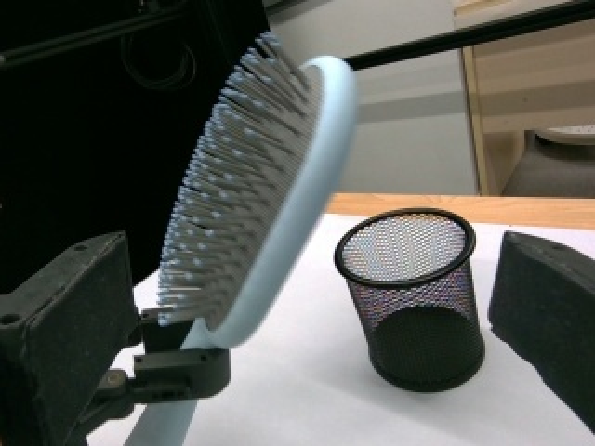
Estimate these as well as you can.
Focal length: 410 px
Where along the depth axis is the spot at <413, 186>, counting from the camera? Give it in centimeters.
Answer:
164.5 centimeters.
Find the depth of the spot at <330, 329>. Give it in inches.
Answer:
14.2 inches.
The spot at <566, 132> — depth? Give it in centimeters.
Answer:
170.7 centimeters.
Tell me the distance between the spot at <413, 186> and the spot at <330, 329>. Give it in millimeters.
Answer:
1378 millimeters.
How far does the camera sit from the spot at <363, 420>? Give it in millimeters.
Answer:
274 millimeters.
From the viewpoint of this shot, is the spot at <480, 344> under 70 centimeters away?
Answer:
Yes.
